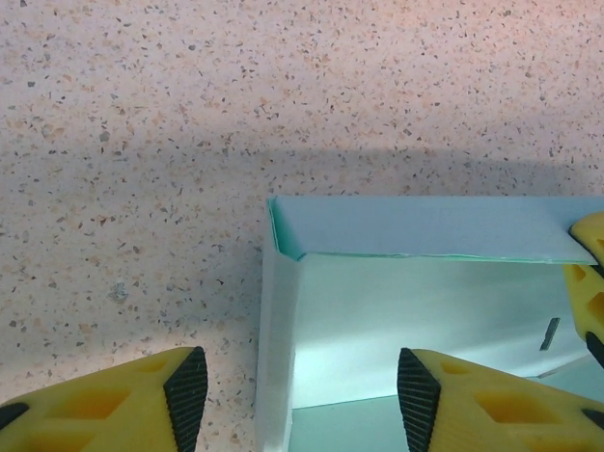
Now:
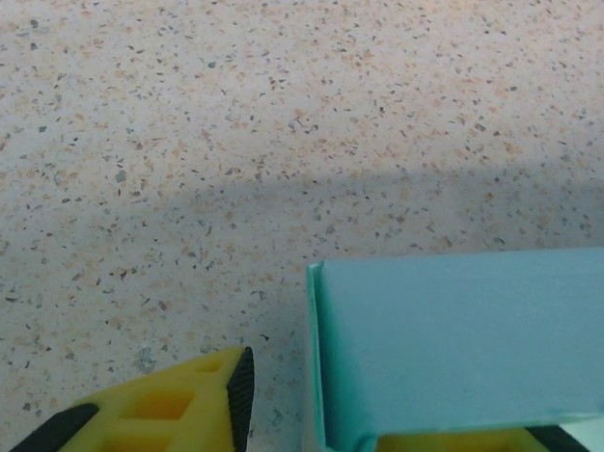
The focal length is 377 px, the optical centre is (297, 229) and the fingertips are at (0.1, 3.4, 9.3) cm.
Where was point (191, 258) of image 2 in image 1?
[163, 213]
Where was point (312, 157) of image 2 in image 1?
[271, 140]
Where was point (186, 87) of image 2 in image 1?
[167, 64]
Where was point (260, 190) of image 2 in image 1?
[226, 162]
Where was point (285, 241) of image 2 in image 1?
[242, 206]
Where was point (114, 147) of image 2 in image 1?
[99, 110]
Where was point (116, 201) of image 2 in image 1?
[99, 158]
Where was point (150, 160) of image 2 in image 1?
[131, 125]
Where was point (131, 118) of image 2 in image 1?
[116, 85]
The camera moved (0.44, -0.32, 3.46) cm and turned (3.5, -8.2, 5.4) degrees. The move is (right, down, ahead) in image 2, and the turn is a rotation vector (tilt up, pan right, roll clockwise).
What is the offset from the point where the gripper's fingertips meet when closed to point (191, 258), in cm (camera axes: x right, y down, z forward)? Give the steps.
Match in image 1: (163, 213)
Lens distortion: small
With the camera's turn undone = (163, 213) rotated by (-3.5, 8.2, -5.4) degrees = (221, 246)
Parallax in x = 221 − 191 = 30 px
Pixels from centre = 221 − 297 = -76 px
Depth = (focal length × move right − pixels from centre × move ahead) ÷ parallax = (377 × 0.44 − (-76) × 3.46) ÷ 30 = (165.88 − (-262.96)) ÷ 30 = 428.84 ÷ 30 = 14.3 cm
Right of the camera = (x − centre x) × depth ÷ focal length = (191 − 297) × 14.3 ÷ 377 = -4.0 cm
Down from the camera = (y − centre y) × depth ÷ focal length = (258 − 229) × 14.3 ÷ 377 = 1.1 cm
Offset = (right, down, depth) − fingertips = (-4.0, 1.1, 14.3) − (0.1, 3.4, 9.3) = (-4.1, -2.3, 5.0) cm
Is that point where the fingertips would close? no
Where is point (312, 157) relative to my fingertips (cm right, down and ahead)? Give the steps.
Match in image 1: (271, 140)
Lens distortion: small
With the camera's turn undone = (271, 140) rotated by (-3.5, 8.2, -5.4) degrees = (318, 164)
Parallax in y = 164 − 157 = 7 px, too small to triangulate
Depth ≈ 15.6 cm
Right of the camera = (x − centre x) × depth ÷ focal length = (312 − 297) × 15.6 ÷ 377 = 0.6 cm
Down from the camera = (y − centre y) × depth ÷ focal length = (157 − 229) × 15.6 ÷ 377 = -3.0 cm
Offset = (right, down, depth) − fingertips = (0.6, -3.0, 15.6) − (0.1, 3.4, 9.3) = (0.5, -6.4, 6.3) cm
Is that point where the fingertips would close? no
